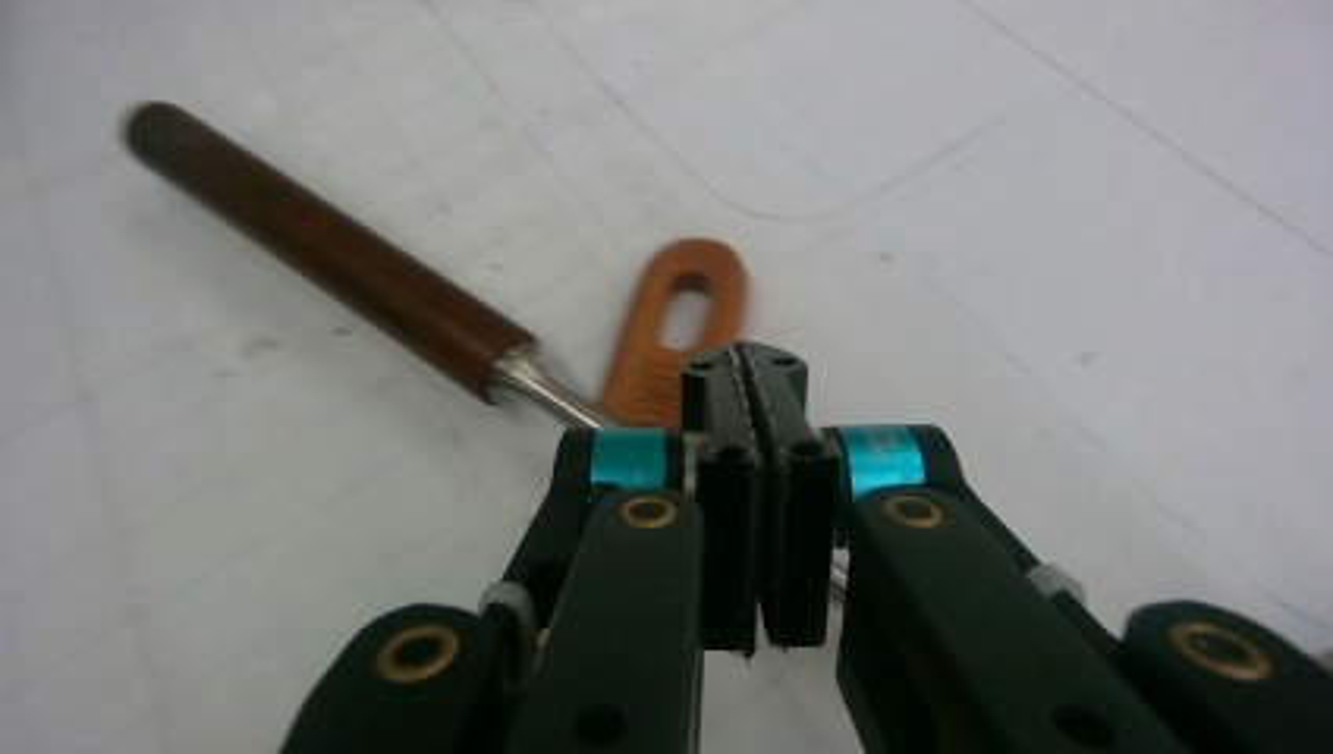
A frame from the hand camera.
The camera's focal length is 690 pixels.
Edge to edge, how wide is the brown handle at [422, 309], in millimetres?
About 16 mm
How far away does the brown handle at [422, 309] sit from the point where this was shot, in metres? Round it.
About 0.14 m
